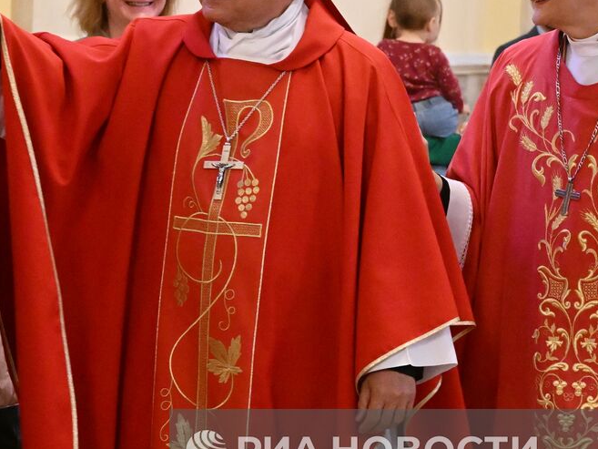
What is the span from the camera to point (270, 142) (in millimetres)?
2859

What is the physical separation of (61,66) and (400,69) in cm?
358

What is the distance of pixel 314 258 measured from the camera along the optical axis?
2873mm

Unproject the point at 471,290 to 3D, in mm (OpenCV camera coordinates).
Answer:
(386, 147, 3286)

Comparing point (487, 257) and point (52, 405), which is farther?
point (487, 257)

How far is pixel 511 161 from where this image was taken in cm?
324

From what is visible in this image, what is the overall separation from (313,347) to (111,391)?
1.37 ft

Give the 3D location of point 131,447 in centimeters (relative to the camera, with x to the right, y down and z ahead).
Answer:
(-34, 45, 291)

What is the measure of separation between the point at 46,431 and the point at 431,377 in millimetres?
752

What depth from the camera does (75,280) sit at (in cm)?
292

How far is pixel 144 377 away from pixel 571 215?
960 millimetres

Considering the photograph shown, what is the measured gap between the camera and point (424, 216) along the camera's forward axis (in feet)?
9.25

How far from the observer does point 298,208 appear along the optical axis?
2851 mm

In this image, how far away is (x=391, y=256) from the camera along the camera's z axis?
2.77 meters

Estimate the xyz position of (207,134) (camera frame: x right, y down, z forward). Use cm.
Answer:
(-18, -18, 289)

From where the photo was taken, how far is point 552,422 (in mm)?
3120

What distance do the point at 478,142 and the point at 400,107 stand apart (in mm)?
504

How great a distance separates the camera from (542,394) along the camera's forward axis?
10.2 ft

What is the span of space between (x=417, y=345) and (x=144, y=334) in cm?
56
